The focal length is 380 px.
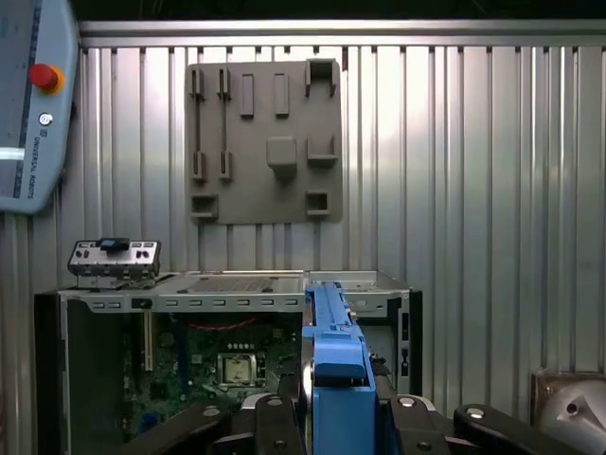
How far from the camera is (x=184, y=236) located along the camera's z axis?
1.684ft

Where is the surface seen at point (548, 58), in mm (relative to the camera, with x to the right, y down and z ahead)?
(341, -241, 514)

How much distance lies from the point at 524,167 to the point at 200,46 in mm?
477

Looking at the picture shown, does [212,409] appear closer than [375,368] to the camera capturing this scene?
Yes

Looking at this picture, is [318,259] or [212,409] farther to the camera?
[318,259]

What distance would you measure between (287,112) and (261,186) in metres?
0.103

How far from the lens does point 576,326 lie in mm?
518

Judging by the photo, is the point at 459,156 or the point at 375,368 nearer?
the point at 375,368

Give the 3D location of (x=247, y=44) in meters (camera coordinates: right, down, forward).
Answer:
(-0.076, -0.258, 0.511)

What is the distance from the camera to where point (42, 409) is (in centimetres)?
34.3

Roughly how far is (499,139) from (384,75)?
7.15 inches

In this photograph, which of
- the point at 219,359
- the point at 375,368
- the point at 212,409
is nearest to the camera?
the point at 212,409

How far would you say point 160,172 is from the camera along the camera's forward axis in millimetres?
512

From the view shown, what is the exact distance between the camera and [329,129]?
19.90 inches

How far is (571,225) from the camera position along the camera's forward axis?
0.516 m

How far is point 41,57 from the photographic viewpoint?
47.1 centimetres

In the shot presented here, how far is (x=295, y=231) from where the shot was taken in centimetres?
51.3

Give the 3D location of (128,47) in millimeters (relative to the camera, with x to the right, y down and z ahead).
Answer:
(-240, -253, 509)

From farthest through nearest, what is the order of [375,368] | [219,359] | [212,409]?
[219,359] > [375,368] > [212,409]

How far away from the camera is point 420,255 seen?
20.27 inches

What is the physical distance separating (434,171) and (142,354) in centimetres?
46.3

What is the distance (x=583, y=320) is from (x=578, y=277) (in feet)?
0.202

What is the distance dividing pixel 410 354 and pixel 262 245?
247mm
